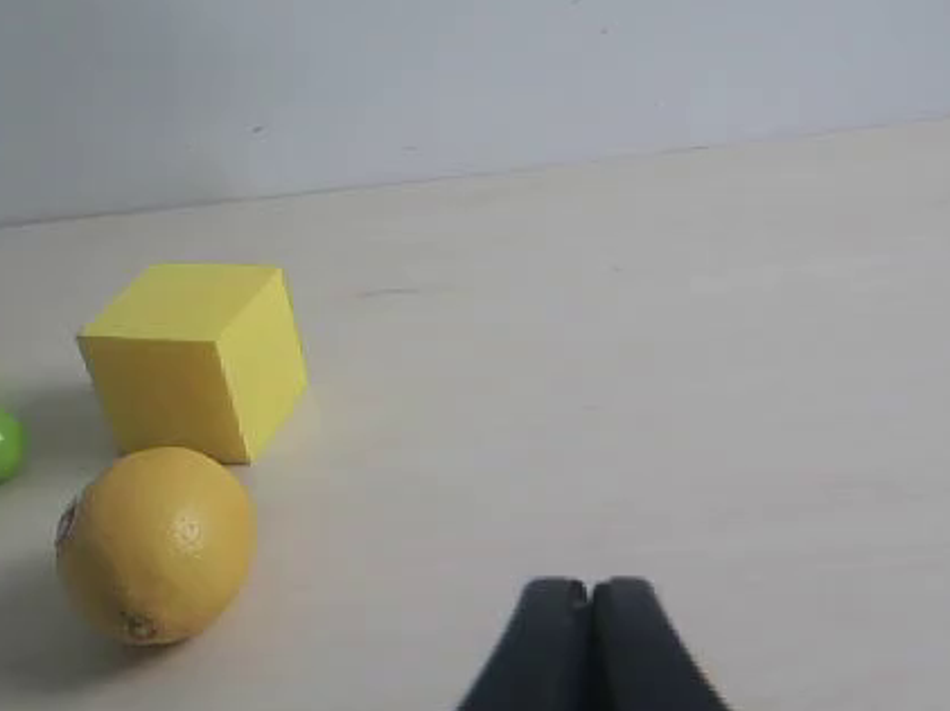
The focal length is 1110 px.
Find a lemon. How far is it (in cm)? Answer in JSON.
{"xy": [156, 542], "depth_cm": 33.7}
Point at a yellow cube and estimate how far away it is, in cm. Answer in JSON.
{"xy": [195, 357], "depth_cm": 42.4}
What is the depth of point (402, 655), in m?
0.356
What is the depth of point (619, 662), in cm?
9.6
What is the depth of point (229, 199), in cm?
67.1
